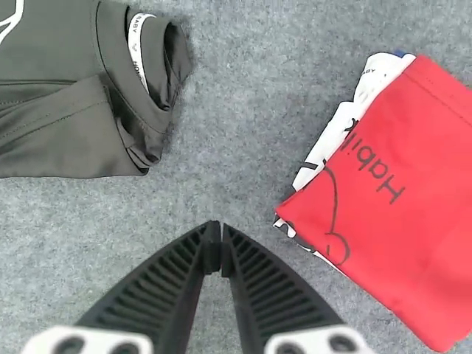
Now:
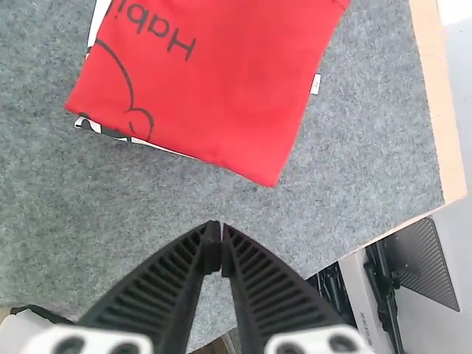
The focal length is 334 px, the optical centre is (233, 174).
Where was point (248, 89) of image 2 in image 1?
[444, 253]
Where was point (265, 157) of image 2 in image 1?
[444, 325]
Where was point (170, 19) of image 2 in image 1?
[390, 166]
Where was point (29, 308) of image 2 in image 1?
out of view
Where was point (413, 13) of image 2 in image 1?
out of view
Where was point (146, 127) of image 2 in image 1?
[341, 255]
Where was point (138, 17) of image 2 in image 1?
[365, 157]
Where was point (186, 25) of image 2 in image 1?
[402, 174]
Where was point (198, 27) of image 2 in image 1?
[412, 179]
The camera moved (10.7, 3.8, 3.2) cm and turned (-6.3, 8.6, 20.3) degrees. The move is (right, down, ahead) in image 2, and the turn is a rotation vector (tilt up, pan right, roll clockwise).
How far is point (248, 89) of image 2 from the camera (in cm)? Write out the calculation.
In image 1: (444, 253)
Lens distortion: small
Without the rotation = (444, 253) rotated by (6.3, -8.6, -20.3) degrees = (386, 149)
Parallax in x = 386 - 248 = 138 px
Pixels from centre = 386 - 233 = 153 px
Depth = (focal length * move right - pixels from centre * move ahead) / parallax = (334 * 10.7 - 153 * 3.2) / 138 = (3573.8 - 489.6) / 138 = 3084.2 / 138 = 22.3 cm
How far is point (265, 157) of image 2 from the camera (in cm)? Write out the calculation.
In image 1: (444, 325)
Lens distortion: small
Without the rotation = (444, 325) rotated by (6.3, -8.6, -20.3) degrees = (403, 209)
Parallax in x = 403 - 265 = 138 px
Pixels from centre = 403 - 233 = 170 px
Depth = (focal length * move right - pixels from centre * move ahead) / parallax = (334 * 10.7 - 170 * 3.2) / 138 = (3573.8 - 544) / 138 = 3029.8 / 138 = 22.0 cm
